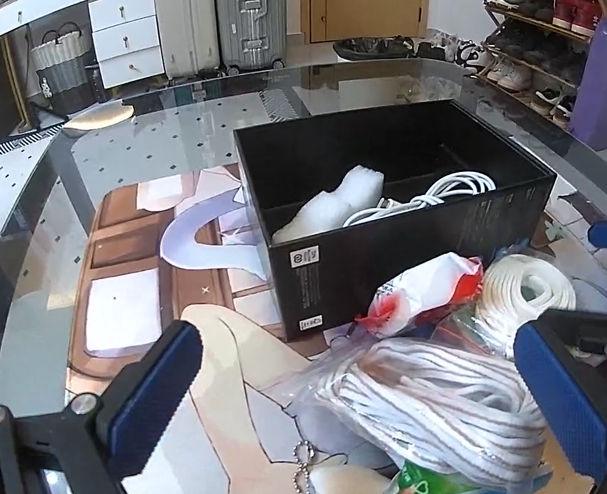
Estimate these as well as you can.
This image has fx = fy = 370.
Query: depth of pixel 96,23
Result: 1.38 meters.
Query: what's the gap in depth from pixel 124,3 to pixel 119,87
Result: 0.31 meters.
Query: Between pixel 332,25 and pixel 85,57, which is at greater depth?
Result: Pixel 332,25.
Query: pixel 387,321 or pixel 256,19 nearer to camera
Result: Pixel 387,321.
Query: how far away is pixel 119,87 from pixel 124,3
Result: 0.45 meters.
